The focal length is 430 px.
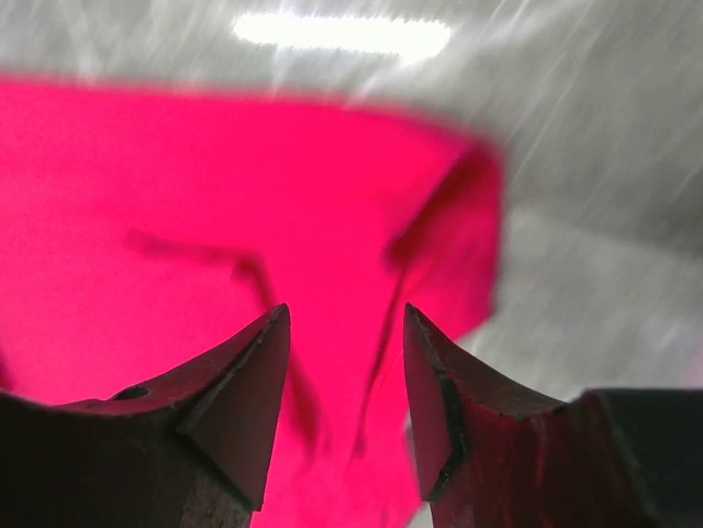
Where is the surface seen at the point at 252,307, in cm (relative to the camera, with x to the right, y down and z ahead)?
(-6.8, 2.9, 27.1)

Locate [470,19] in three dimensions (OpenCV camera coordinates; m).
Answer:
(0.042, -0.092, 0.162)

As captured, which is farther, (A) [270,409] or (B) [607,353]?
(B) [607,353]

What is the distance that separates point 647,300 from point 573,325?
0.031m

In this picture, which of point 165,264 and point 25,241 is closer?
point 165,264

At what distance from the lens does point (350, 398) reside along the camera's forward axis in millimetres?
264

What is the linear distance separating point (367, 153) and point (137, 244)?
180mm

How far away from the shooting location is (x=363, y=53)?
0.183 m

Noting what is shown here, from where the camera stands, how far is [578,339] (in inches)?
7.69

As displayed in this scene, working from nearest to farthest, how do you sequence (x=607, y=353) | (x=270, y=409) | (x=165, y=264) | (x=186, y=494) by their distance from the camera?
(x=186, y=494), (x=270, y=409), (x=607, y=353), (x=165, y=264)

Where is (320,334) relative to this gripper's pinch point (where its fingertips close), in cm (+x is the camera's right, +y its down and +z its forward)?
(-1.8, 2.5, 10.6)

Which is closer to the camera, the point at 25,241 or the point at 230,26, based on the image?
the point at 230,26

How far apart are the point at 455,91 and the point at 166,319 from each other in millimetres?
249

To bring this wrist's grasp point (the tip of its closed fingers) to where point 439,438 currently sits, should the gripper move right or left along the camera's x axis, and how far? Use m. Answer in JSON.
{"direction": "right", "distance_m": 0.020}

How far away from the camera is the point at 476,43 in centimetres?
16.4

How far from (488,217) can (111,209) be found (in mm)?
239

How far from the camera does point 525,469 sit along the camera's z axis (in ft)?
0.153

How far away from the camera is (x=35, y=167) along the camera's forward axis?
29.5cm

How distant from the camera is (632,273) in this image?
0.175 m

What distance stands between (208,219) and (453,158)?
0.149 metres

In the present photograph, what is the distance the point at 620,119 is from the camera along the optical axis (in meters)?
0.156

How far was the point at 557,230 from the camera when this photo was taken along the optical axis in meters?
0.180

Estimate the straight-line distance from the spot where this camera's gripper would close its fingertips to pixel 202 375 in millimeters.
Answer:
68

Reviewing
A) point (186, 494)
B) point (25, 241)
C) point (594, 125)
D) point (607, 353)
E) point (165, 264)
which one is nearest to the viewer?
point (186, 494)

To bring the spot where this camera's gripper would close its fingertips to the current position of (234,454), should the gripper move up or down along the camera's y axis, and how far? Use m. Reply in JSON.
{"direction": "down", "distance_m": 0.021}

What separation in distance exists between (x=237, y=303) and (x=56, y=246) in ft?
0.552

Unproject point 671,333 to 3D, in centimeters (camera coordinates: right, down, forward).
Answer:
(13.0, 3.0, 17.8)
